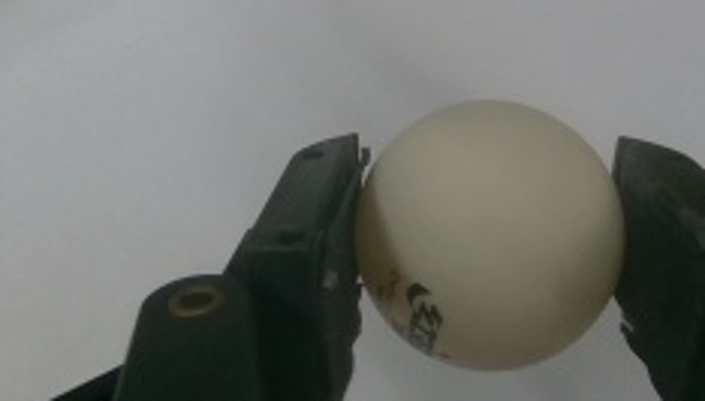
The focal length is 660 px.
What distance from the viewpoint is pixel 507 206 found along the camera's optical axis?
8.0 centimetres

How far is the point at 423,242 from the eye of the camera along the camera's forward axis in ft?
0.276

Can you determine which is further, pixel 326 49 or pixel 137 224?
pixel 326 49

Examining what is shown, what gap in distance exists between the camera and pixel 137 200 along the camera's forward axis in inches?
9.21

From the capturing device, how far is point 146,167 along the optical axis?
23.8 cm

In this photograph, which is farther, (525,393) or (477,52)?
(477,52)

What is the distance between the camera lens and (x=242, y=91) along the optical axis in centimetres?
24.9

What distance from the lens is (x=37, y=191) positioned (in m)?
0.236

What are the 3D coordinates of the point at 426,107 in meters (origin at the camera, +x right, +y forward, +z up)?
(0.028, 0.246, 0.036)

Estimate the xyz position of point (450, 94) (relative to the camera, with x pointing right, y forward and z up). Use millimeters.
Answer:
(38, 248, 41)

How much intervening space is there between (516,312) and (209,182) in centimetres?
17.1

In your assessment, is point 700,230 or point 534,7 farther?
point 534,7

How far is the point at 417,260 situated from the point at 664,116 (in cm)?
19.9

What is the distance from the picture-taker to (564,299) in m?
0.082

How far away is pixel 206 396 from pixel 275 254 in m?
0.020

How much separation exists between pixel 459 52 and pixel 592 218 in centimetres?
18.2

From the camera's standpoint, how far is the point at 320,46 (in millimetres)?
257

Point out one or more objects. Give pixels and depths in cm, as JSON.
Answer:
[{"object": "white ball", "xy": [492, 239], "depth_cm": 8.0}]
